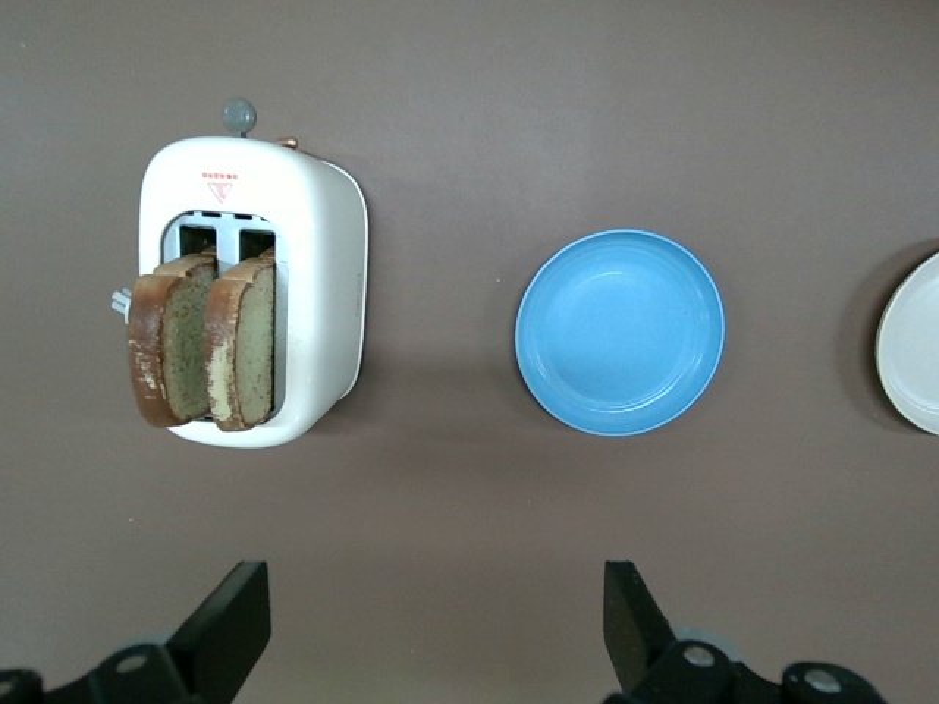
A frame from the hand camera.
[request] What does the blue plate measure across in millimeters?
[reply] 199
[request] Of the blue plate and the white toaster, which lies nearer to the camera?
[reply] white toaster
